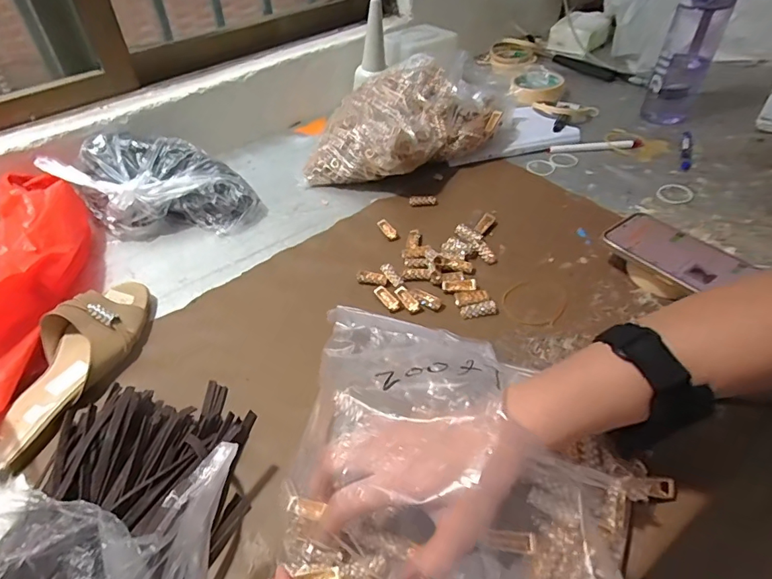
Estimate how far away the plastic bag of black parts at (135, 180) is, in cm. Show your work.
Edges: (34, 161), (264, 214)
Actual size parallel to the image plane ≈ 33.9 cm
Size in the image = √((264 − 34)² + (214 − 161)²) = 236 px
Focal length ≈ 470 px
Depth = focal length × actual size / size in the image = 470 × 33.9 / 236 = 67.5 cm
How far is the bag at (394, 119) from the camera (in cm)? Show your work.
Edges: (303, 171), (508, 105)
Actual size parallel to the image plane ≈ 32.9 cm
Size in the image = √((508 − 303)² + (171 − 105)²) = 215 px
Depth = focal length × actual size / size in the image = 470 × 32.9 / 215 = 71.9 cm
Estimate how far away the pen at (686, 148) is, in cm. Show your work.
Edges: (687, 131), (685, 171)
Actual size parallel to the image plane ≈ 5.9 cm
Size in the image = √((687 − 685)² + (171 − 131)²) = 40 px
Depth = focal length × actual size / size in the image = 470 × 5.9 / 40 = 69.3 cm
